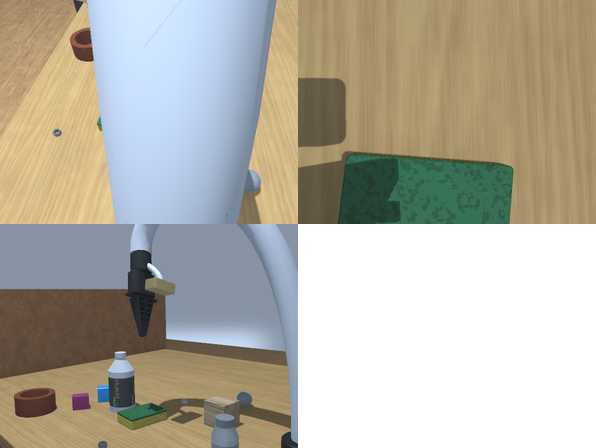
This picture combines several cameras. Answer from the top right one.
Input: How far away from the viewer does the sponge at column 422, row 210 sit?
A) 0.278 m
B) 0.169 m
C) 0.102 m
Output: A)
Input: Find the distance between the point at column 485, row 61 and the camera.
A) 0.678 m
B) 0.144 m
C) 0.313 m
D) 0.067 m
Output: C)
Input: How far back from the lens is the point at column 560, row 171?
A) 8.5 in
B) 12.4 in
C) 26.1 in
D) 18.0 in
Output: B)
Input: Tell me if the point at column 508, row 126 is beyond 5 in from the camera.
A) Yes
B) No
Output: A)
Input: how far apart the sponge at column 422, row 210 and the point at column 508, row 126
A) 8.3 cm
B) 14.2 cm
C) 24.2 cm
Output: A)
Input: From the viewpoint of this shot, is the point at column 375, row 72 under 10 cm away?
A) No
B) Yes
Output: A)
